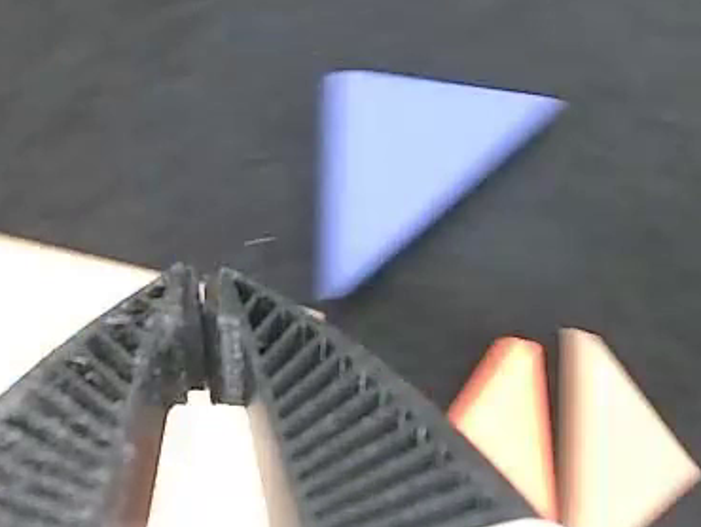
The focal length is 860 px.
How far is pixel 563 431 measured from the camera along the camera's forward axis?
18.8 cm

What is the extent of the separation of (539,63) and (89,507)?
148 mm

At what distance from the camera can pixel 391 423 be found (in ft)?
0.33

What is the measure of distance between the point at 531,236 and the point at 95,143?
95mm

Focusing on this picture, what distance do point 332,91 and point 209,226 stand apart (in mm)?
40

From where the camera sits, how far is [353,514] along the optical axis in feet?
0.29

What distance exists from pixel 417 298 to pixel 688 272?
6.3 centimetres

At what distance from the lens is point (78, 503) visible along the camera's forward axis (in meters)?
0.09

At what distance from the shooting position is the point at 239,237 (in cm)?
17.5

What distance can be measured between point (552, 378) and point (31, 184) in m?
0.12

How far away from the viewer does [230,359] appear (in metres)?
0.12

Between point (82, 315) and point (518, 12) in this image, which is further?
point (518, 12)

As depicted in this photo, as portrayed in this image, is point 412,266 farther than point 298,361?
Yes

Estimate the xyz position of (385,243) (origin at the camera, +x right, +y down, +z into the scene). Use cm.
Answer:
(0.7, -0.4, 17.7)

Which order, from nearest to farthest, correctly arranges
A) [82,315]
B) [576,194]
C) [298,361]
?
[298,361]
[82,315]
[576,194]

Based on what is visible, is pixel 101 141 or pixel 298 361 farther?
pixel 101 141

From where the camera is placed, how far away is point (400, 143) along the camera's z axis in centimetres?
18.1

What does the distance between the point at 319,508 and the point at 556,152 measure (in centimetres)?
12.8

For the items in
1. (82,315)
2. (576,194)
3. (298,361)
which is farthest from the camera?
(576,194)

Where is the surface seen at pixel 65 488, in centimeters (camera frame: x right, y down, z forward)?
(-2.9, 2.3, 8.8)

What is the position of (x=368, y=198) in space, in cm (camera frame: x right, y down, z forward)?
(0.4, -1.3, 17.7)

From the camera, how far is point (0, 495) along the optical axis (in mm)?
86

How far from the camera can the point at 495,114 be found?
18.9cm
